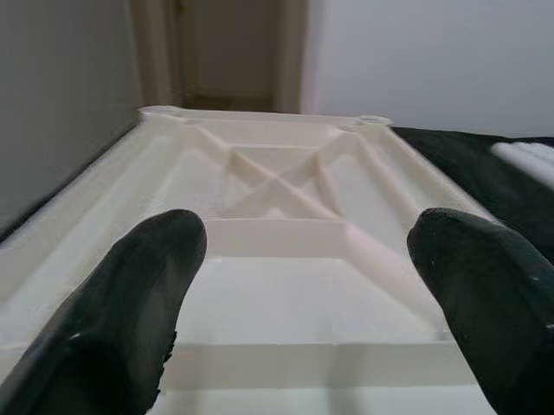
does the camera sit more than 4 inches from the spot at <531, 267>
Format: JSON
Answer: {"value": false}
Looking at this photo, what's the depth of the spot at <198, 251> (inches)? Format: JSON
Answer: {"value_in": 3.8}
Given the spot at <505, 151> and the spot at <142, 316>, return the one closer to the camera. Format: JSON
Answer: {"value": "spot at <142, 316>"}
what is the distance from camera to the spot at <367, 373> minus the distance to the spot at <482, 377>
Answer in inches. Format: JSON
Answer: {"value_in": 3.8}
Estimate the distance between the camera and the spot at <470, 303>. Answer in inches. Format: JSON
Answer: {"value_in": 2.9}
